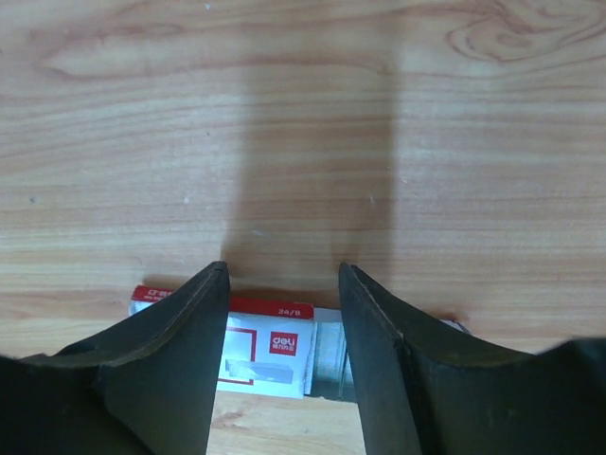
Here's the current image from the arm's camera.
Work out which of the small flat pink-and-white cardboard box seen at (266, 355) and the spot at (247, 106) is closer to the camera. -> the spot at (247, 106)
camera to the spot at (320, 389) longer than camera to the spot at (422, 51)? Yes or no? -> yes
Relative to the camera, is the spot at (321, 398) nearer than the spot at (602, 201)? Yes or no? -> no
So how far is the small flat pink-and-white cardboard box seen at (266, 355) from the spot at (112, 270)? -> 2.7 in
From the camera, how far is the spot at (177, 359)? -> 3.2 in
